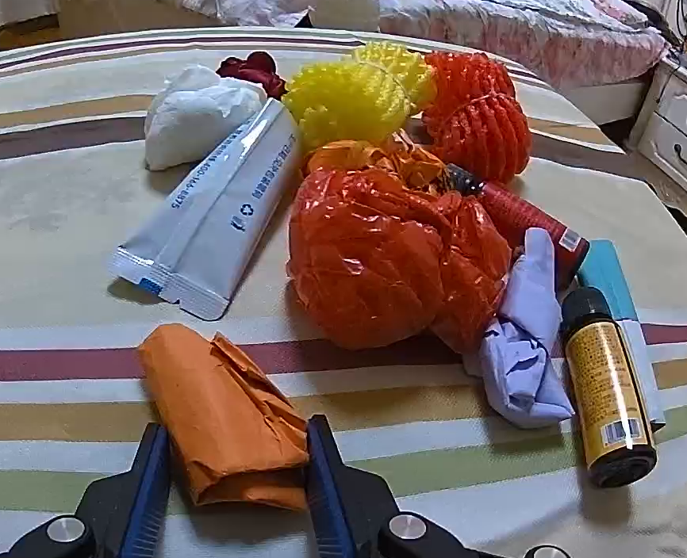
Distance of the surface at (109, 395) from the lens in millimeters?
122 mm
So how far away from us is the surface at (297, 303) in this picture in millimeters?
160 mm
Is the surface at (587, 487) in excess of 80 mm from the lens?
Yes
